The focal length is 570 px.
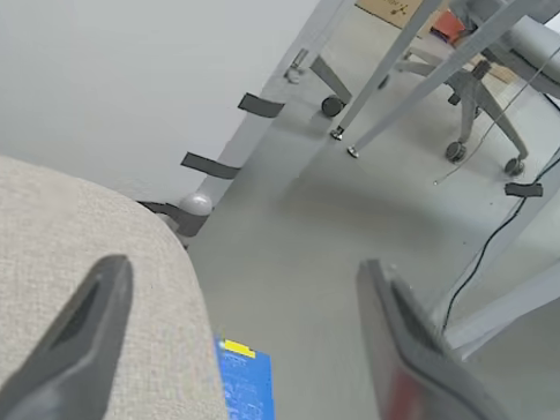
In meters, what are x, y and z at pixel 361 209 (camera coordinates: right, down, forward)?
(0.218, -0.001, 1.567)

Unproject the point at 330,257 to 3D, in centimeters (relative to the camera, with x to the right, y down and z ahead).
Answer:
(11.1, 10.7, 128.7)

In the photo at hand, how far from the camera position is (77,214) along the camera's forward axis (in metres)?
0.39

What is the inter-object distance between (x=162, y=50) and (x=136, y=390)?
0.32 m

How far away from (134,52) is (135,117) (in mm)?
71

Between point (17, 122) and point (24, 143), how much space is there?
0.03 m

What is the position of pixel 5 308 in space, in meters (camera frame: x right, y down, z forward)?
(-0.150, 0.054, 0.296)

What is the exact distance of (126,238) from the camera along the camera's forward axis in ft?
1.30

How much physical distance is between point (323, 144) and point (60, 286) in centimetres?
146.1

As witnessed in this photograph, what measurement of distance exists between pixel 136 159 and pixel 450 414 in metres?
0.55

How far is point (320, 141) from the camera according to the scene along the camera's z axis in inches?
68.97

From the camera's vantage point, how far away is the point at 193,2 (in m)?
0.49

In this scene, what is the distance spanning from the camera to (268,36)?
535mm

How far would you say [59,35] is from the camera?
0.48 meters

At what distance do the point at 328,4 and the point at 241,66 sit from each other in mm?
97

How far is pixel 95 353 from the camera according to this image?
8.3 cm

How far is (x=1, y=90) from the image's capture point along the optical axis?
500mm

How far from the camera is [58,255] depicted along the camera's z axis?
34.8 centimetres
